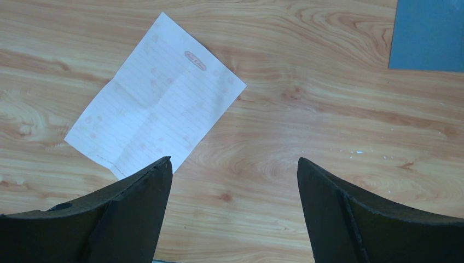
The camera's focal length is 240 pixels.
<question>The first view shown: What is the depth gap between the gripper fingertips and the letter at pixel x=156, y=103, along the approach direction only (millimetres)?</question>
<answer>Estimated 145 millimeters.</answer>
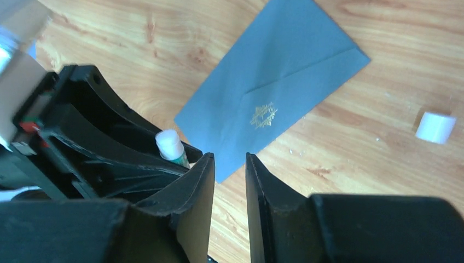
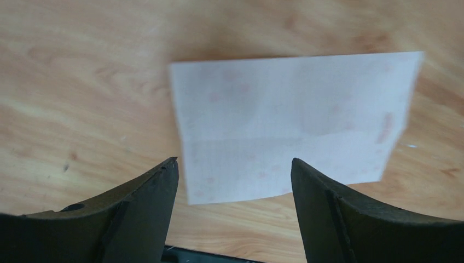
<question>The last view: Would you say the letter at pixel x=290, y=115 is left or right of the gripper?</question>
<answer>I'm going with right.</answer>
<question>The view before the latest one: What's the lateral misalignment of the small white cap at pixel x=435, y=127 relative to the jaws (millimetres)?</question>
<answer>Best guess: 163 millimeters to the right.</answer>
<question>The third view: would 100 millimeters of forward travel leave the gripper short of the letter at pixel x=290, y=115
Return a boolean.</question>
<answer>False</answer>
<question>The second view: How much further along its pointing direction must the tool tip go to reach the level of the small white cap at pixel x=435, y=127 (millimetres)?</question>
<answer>35 millimeters.</answer>
